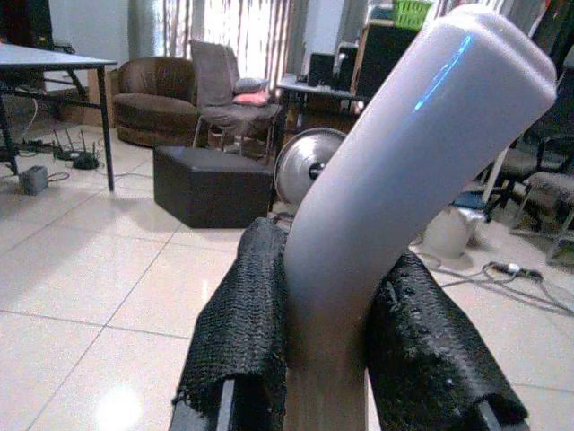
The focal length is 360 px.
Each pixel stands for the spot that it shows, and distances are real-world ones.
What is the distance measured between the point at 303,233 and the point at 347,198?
0.01 metres

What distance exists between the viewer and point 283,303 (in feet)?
0.22

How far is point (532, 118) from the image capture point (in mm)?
65

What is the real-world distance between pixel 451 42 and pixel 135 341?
3.630 feet

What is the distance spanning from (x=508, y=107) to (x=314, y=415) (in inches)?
2.89

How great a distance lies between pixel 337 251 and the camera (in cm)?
6.7

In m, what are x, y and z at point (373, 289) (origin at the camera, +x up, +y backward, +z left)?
(-0.015, -0.070, -0.016)

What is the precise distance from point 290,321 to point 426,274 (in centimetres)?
2.9

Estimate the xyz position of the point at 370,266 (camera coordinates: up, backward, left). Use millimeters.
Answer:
(-10, -67, -15)

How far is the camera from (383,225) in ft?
0.21

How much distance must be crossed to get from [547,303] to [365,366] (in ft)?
5.53

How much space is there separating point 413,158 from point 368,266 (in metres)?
0.02

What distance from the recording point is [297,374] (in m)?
0.08

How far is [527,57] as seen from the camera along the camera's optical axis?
63mm

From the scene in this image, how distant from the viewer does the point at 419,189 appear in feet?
0.21

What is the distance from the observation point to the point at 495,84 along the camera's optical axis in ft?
0.20

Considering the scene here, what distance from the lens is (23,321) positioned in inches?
39.90

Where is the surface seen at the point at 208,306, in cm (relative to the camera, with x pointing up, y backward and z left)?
(-1.7, -6.6, 1.4)
